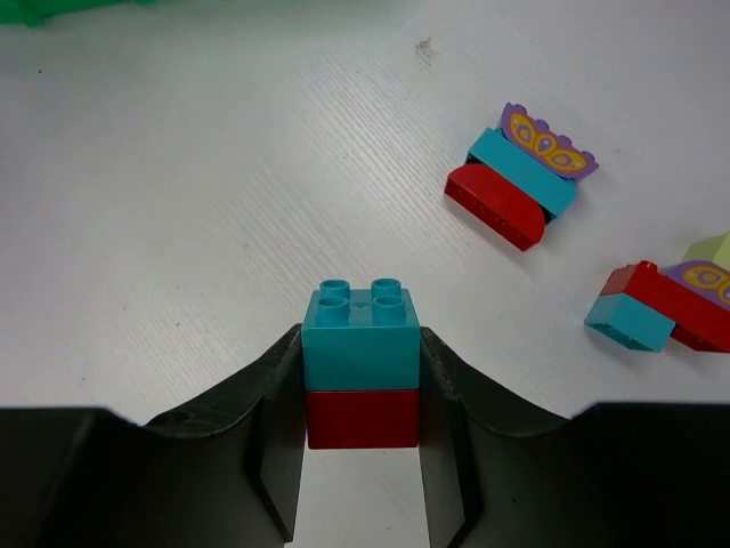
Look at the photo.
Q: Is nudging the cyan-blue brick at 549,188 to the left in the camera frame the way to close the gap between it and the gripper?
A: Yes.
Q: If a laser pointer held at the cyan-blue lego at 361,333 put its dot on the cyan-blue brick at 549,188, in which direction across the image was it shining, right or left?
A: Right.
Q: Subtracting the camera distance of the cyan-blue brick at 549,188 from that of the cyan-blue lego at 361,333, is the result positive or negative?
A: Negative.
